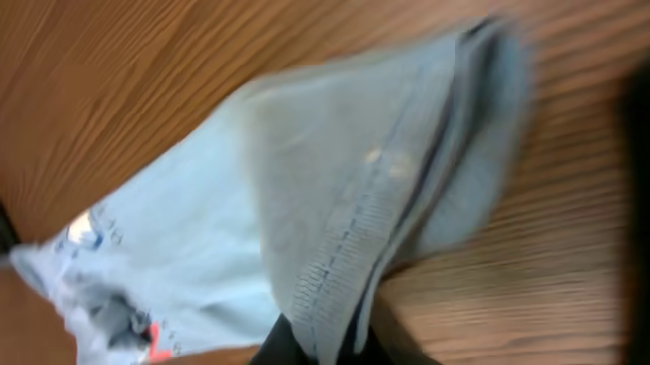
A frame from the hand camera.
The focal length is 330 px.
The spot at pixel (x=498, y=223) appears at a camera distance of 18.5 centimeters.
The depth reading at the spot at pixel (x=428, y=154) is 18.2 centimeters.
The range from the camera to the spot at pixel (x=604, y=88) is 14.7 centimeters.
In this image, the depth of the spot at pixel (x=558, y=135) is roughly 16.0 centimeters.
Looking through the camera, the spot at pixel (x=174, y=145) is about 29.1 centimeters away.
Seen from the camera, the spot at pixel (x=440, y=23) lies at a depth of 17.0 centimeters.
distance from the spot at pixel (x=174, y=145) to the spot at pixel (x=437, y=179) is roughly 22.5 centimeters
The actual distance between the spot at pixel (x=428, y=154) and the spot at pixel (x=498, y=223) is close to 5.6 centimeters.
